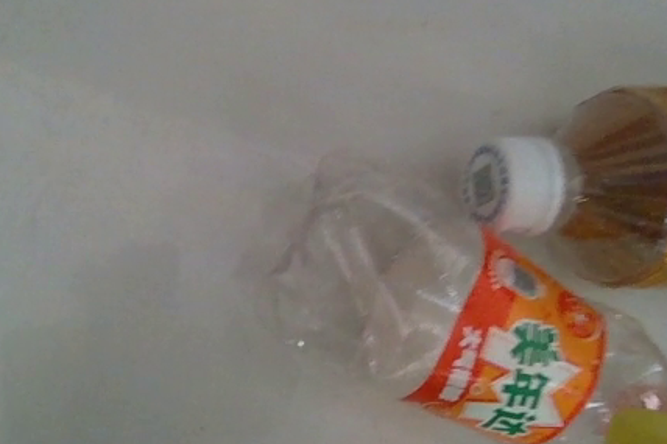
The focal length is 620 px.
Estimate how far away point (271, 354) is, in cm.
19.4
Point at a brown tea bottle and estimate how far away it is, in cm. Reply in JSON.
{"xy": [656, 190], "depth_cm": 17.3}
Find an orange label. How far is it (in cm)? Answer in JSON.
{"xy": [515, 374], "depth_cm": 15.5}
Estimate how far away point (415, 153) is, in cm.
21.5
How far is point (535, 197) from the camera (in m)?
0.17
